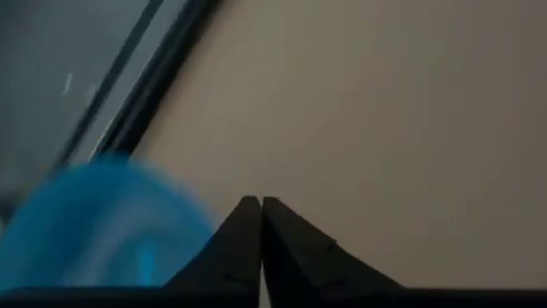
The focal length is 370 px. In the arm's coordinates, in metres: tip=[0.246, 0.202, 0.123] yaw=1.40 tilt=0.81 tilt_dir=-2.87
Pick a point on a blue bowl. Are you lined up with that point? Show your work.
Blue bowl: at (91, 227)
Where the gripper would land if lowered straight down: (338, 252)
Offset right in the picture ≈ -0.180 m
Offset up in the picture ≈ 0.024 m
Picture right, in the arm's axes = (cos(yaw), sin(yaw)) = (cos(1.40), sin(1.40)) = (0.170, 0.985)
Picture up, in the arm's axes = (-sin(yaw), cos(yaw)) = (-0.985, 0.170)
Move = offset right · picture right + offset up · picture up = -0.180 · (0.170, 0.985) + 0.024 · (-0.985, 0.170) = (-0.054, -0.173) m
Target = tip + move = (0.246, 0.202) + (-0.054, -0.173) = (0.192, 0.029) m
Distance to move = √((-0.054)² + (-0.173)²) = 0.181 m
Lined up (within 0.02 m)? 0.181 ≥ 0.02, so no
